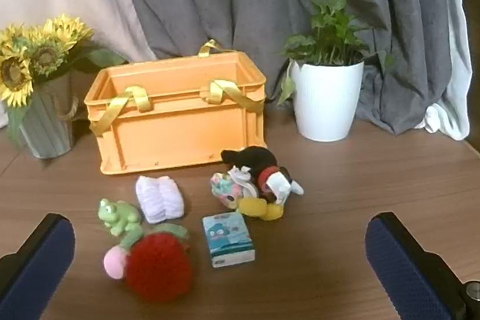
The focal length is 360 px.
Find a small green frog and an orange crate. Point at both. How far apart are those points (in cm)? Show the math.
Small green frog: pixel (116, 216), depth ≈ 45.1 cm
Orange crate: pixel (180, 118), depth ≈ 56.5 cm
Difference across the image ≈ 15.1 cm
Depth difference = 56.5 - 45.1 = 11.4 cm
Distance = √(difference across the image² + depth difference²) = √(15.1² + 11.4²) = 18.9 cm
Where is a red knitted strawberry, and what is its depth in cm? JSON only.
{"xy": [157, 265], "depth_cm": 34.8}
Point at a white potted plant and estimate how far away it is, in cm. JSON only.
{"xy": [329, 83], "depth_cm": 58.3}
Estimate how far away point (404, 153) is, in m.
0.59
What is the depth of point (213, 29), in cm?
73.5
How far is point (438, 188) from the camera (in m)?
0.48
